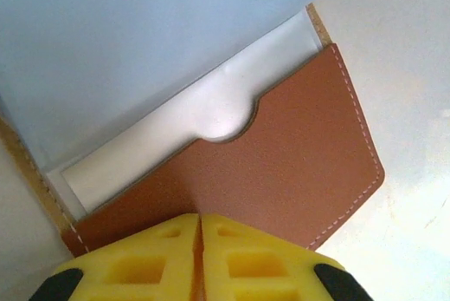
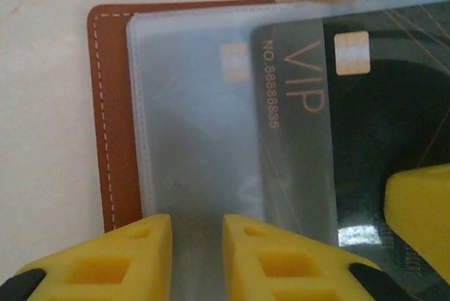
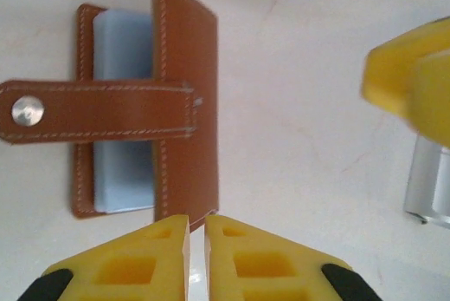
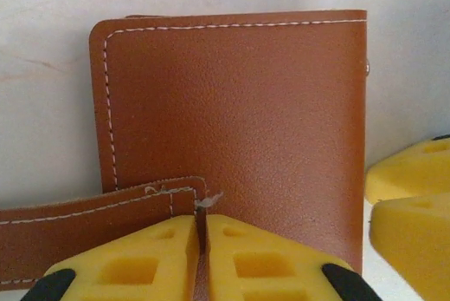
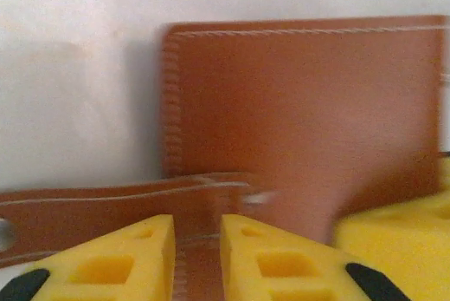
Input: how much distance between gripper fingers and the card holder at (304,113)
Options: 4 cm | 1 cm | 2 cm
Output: 4 cm
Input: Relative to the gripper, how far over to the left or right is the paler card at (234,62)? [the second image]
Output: 1 cm right
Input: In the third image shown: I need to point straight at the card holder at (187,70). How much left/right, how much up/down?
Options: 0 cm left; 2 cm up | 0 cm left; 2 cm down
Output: 0 cm left; 2 cm up
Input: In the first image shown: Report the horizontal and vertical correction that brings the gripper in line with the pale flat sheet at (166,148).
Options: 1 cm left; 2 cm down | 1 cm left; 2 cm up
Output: 1 cm left; 2 cm up
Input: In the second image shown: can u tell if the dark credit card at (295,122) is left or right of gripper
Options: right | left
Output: right
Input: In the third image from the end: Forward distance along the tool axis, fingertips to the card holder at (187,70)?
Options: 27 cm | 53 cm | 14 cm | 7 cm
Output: 7 cm
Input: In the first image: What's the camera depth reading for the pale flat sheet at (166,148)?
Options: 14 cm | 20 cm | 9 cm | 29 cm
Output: 9 cm
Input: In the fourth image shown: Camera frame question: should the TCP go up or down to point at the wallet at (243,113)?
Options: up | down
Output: up
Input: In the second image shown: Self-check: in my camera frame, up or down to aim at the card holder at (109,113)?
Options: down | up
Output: up
